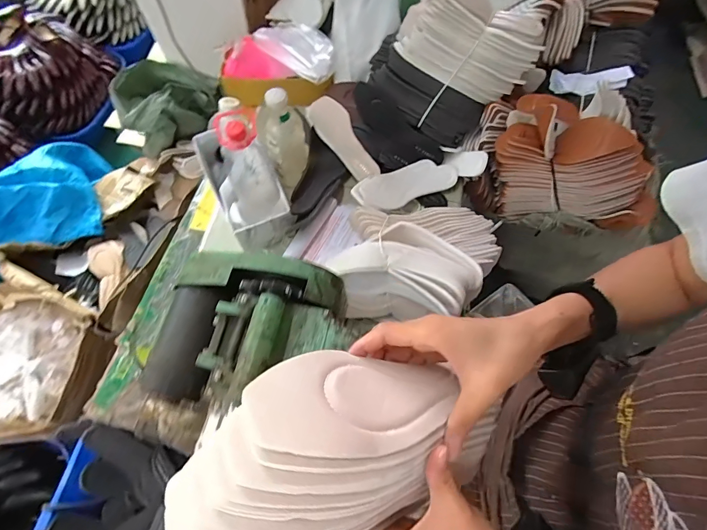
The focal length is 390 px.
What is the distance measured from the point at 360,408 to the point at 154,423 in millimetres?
574

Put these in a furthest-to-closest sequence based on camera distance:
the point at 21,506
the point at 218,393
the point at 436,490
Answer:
the point at 21,506
the point at 218,393
the point at 436,490

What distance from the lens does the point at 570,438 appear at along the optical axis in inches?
16.03

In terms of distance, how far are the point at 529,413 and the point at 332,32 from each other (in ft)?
3.233

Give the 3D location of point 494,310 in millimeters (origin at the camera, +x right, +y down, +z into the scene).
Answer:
(415, 134, 1154)

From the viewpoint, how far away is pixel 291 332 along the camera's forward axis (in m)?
0.520

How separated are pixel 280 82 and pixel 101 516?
0.993 metres

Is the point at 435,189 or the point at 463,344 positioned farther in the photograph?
the point at 435,189

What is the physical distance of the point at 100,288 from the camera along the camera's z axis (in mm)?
1111

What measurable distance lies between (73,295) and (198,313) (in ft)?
2.585

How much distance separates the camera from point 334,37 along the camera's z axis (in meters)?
1.019

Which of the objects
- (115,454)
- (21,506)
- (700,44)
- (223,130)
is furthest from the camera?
(700,44)

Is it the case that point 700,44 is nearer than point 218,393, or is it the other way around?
point 218,393

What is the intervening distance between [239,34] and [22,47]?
108.2 centimetres

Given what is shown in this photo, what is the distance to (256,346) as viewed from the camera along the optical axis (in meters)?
0.470

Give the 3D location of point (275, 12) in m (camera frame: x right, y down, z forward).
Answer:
(-0.191, -0.622, 0.963)

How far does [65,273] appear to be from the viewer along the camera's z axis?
116.7 cm

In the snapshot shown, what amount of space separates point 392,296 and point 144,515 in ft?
2.130

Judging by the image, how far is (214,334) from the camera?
52.3cm

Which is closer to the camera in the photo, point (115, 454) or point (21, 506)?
point (115, 454)

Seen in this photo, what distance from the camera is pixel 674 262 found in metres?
0.371

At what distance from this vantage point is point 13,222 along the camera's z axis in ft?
3.875

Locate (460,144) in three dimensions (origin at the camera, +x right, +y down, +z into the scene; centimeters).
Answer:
(23.9, -26.9, 87.2)
